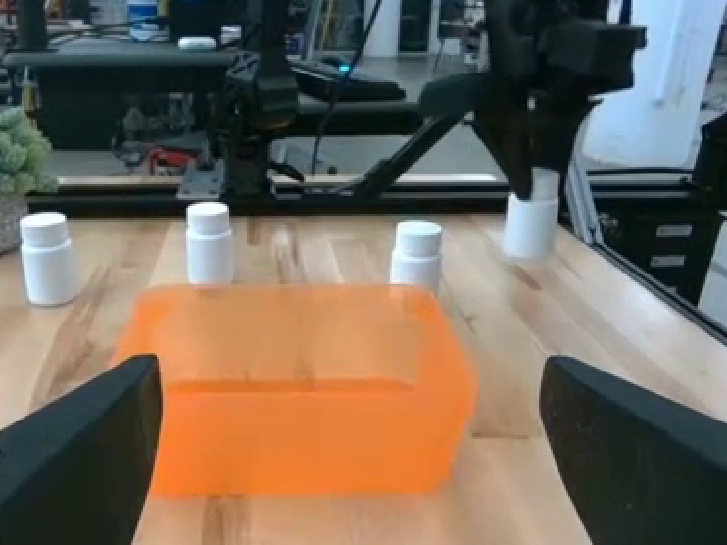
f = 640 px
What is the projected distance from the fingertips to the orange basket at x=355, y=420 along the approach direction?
Approximately 18.5 centimeters.
